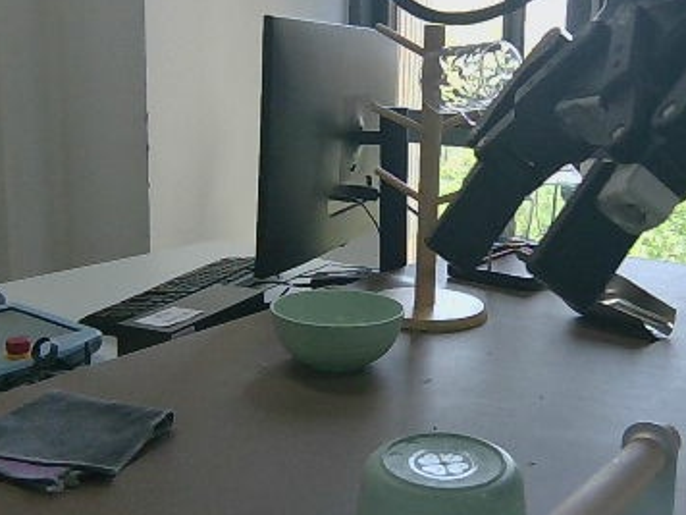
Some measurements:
Comparing how far the surface at [162, 309] and the surface at [24, 155] are from the camera, the nearer is the surface at [162, 309].
From the lens, the surface at [264, 159] is about 109 cm away.
From the viewpoint of this photo, the surface at [569, 336] is 100 cm away.
